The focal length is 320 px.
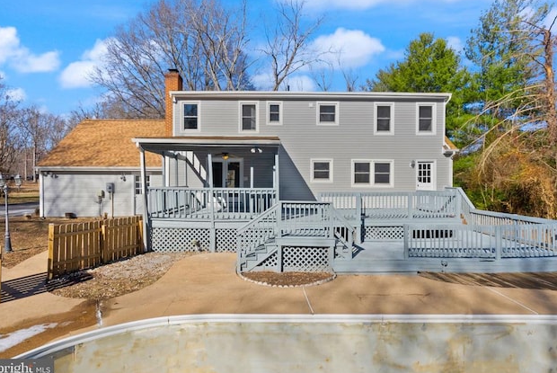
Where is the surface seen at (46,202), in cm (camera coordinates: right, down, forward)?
(-1172, 82, 1610)

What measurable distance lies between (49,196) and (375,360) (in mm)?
17312

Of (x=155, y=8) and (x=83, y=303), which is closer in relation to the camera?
(x=83, y=303)

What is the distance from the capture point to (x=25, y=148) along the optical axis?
4969 cm

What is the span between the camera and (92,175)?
16.3 meters

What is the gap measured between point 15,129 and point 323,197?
44.6 meters

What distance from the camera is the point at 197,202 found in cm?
1176

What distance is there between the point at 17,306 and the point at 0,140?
38.7 meters

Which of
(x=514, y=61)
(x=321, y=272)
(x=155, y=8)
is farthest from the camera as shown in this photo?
(x=155, y=8)

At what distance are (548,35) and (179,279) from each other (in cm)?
1839

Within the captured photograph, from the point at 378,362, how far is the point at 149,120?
62.5 feet

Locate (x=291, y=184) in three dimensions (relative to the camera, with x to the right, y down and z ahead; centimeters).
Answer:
(56, -7, 1356)

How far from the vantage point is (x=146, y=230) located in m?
10.0

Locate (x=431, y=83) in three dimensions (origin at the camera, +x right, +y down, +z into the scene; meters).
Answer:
(11.22, -7.56, 23.28)

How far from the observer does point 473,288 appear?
668cm

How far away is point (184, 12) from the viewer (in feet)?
94.4

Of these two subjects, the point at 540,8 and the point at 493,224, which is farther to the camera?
the point at 540,8

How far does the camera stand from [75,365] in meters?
4.46

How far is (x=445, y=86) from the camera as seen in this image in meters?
22.8

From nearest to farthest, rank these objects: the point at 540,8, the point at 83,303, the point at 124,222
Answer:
the point at 83,303 < the point at 124,222 < the point at 540,8

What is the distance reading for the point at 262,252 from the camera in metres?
8.04

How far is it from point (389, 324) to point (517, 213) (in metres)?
13.7

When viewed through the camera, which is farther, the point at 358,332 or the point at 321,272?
the point at 321,272
